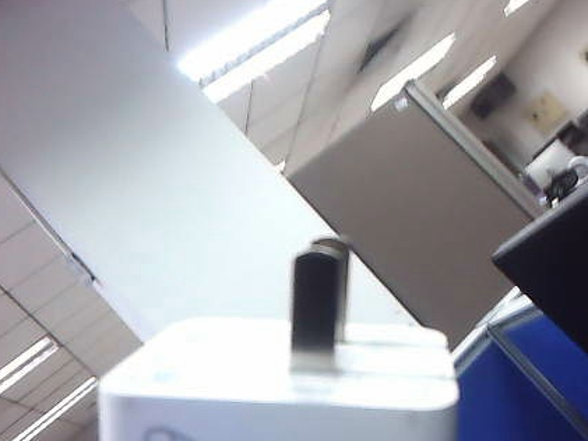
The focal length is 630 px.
**Distance of pixel <398, 170> from the lens? Answer in m. Return JSON.**
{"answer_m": 2.14}

**Distance of pixel <259, 426> from the lens? Answer in m. Return JSON.**
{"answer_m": 0.08}

**Distance of pixel <78, 101> from the lens? Answer in m. Return JSON.**
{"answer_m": 2.07}

**Distance of pixel <208, 296> from the lens? Answer in m. Return JSON.**
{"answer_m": 1.89}

